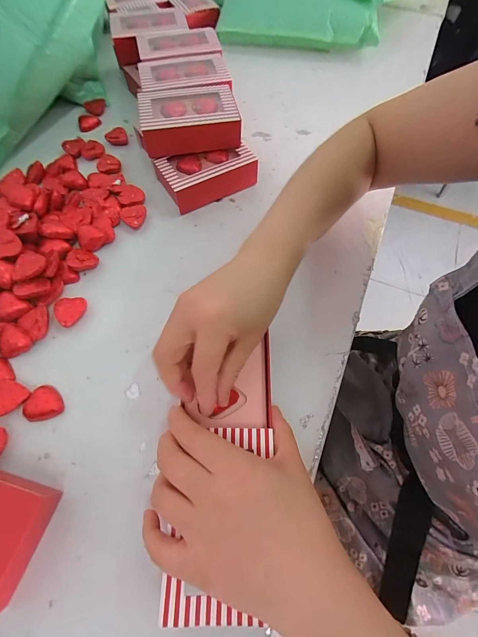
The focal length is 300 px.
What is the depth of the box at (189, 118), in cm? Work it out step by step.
Edges: (139, 127), (241, 117)
Physical size: about 12.8 cm
Size in pixels = sqrt((241 - 139)^2 + (127 - 117)^2) = 102 px
Depth = focal length * physical size / size in pixels = 300 * 12.8 / 102 = 37.6 cm
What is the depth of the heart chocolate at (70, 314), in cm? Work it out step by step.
Edges: (53, 309), (86, 309)
Physical size: about 3.5 cm
Size in pixels = 86 - 53 = 33 px
Depth = focal length * physical size / size in pixels = 300 * 3.5 / 33 = 31.8 cm
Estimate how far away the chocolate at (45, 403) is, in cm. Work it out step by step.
Edges: (22, 406), (64, 406)
Physical size: about 3.8 cm
Size in pixels = 64 - 22 = 42 px
Depth = focal length * physical size / size in pixels = 300 * 3.8 / 42 = 27.1 cm
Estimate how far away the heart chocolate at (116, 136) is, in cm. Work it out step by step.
Edges: (104, 136), (128, 136)
Physical size: about 3.5 cm
Size in pixels = 128 - 104 = 24 px
Depth = focal length * physical size / size in pixels = 300 * 3.5 / 24 = 43.8 cm
